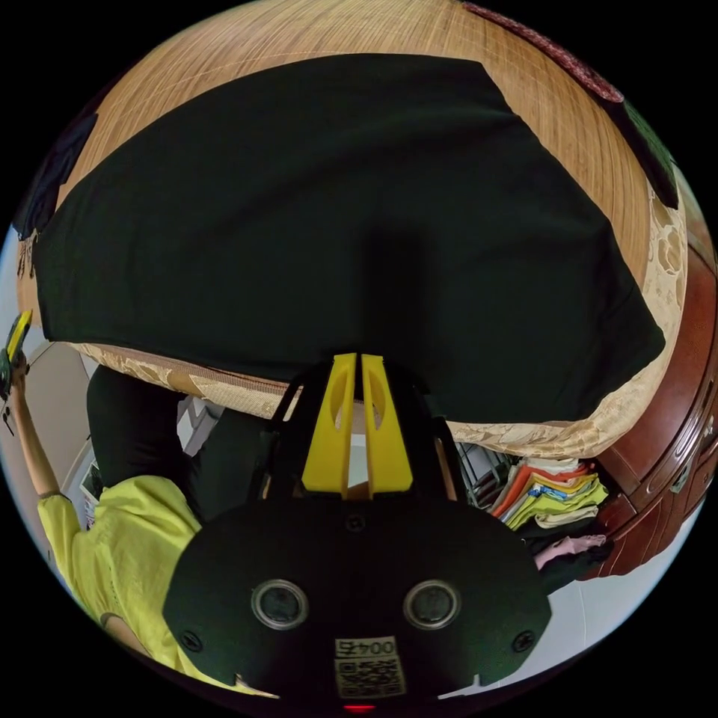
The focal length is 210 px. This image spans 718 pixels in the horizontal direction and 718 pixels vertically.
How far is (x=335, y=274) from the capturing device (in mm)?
151

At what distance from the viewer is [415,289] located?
0.509 ft

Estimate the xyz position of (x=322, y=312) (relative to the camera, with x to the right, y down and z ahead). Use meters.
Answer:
(-0.027, -0.043, 0.168)

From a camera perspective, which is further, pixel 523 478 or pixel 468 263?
pixel 523 478

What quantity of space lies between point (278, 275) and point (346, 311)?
63 mm

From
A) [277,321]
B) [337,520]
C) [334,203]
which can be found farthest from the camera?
[277,321]

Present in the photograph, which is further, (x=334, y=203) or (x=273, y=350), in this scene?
(x=273, y=350)

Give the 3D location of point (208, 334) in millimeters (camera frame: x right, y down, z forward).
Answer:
(-150, -31, 180)

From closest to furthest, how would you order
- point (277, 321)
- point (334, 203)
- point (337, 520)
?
point (337, 520), point (334, 203), point (277, 321)

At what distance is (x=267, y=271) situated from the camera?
0.15 metres

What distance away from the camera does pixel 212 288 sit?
0.15 metres

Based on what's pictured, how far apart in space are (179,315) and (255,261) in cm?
10.9

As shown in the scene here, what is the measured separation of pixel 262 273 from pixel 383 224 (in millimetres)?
102

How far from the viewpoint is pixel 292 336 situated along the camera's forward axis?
0.18 m

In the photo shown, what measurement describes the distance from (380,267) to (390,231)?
0.03 meters

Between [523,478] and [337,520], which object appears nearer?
[337,520]

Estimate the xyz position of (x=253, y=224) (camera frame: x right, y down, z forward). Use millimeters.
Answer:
(-78, -108, 128)

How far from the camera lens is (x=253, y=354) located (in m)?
0.19

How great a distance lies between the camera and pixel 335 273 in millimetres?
151

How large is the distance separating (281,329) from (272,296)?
0.03 meters

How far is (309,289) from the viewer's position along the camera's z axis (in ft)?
0.52

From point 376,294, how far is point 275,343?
102 millimetres

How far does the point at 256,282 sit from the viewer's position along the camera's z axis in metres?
0.15
